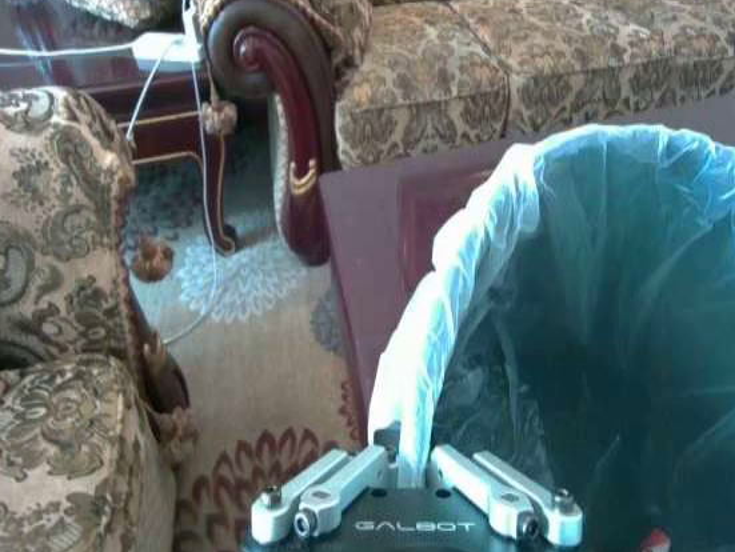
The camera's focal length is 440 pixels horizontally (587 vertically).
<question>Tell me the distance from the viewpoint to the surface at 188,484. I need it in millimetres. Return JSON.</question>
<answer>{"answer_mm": 1094}</answer>
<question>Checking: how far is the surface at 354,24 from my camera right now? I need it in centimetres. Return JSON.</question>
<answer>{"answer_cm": 131.4}</answer>
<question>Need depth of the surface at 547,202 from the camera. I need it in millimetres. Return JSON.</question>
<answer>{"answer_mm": 257}</answer>
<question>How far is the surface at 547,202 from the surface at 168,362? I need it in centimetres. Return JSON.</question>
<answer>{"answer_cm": 99.6}</answer>
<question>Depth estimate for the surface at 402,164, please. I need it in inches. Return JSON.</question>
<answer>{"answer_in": 36.7}</answer>
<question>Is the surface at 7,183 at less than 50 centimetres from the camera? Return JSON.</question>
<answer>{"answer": false}</answer>
